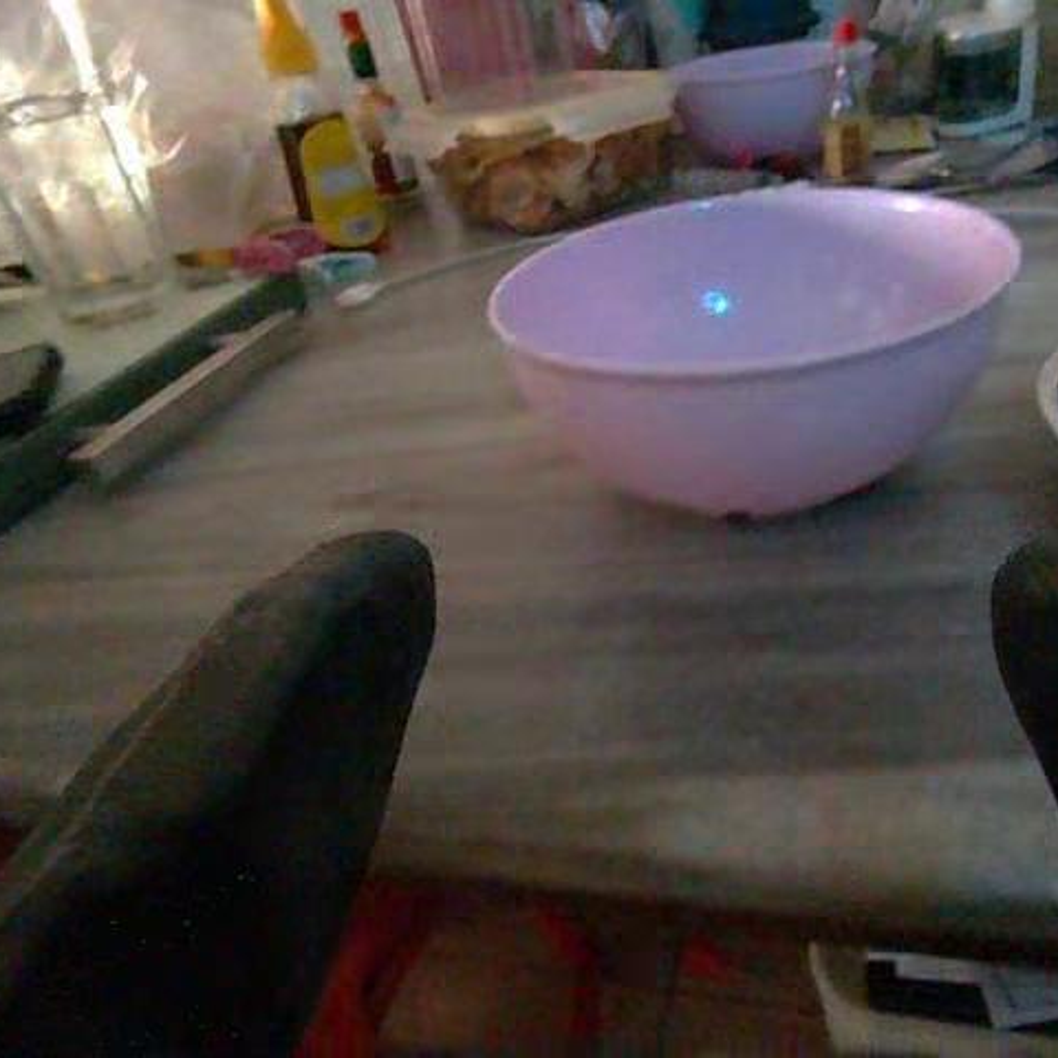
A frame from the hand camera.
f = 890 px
- To pick up the lilac bowl, how wide is it across in cm? Leave out the unit.
= 11.6
- I'd like the distance from the camera to the lilac bowl. Give it in cm. Leave out the unit.
= 30.1
